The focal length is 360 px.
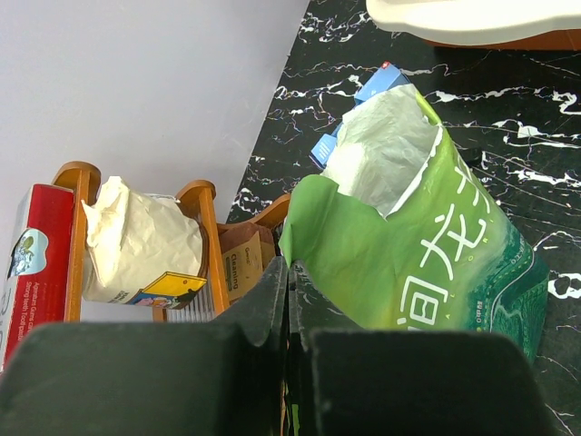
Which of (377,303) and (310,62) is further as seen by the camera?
(310,62)

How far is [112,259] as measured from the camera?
13.33 inches

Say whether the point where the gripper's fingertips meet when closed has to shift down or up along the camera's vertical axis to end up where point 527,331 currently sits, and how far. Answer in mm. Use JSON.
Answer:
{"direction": "down", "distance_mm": 73}

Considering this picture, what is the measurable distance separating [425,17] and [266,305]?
0.370 m

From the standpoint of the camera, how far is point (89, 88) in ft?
1.553

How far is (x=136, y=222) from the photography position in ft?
1.156

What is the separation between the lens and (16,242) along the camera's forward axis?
1.133ft

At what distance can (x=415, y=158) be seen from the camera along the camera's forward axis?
0.207m

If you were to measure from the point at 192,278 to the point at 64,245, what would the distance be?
0.432 ft

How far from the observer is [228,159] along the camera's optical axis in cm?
65.3

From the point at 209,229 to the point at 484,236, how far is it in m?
0.303

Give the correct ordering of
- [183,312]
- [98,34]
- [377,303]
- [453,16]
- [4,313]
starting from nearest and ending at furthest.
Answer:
[377,303]
[4,313]
[453,16]
[183,312]
[98,34]

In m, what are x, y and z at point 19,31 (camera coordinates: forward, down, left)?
(0.412, -0.223, 0.319)

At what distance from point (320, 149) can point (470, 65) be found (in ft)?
0.703

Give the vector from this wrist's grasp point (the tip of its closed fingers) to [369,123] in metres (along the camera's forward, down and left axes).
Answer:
(0.069, -0.079, -0.050)

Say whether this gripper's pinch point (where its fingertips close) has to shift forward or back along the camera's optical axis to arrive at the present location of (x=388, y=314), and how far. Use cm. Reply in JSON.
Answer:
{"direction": "forward", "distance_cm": 4.2}

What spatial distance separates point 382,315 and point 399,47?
450 millimetres

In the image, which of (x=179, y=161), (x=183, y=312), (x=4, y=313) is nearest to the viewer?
(x=4, y=313)

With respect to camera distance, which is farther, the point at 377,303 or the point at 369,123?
the point at 369,123

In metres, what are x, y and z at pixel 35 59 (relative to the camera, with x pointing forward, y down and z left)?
(0.428, -0.198, 0.313)

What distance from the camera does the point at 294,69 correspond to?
659mm

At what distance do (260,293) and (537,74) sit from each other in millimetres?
422

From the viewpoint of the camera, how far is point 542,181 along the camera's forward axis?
34.6 cm

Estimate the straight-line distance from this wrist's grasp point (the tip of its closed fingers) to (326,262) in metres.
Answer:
0.023

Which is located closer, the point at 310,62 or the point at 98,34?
the point at 98,34

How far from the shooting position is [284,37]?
0.670 m

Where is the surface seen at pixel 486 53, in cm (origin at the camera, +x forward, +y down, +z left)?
(41.7, -20.0, -23.1)
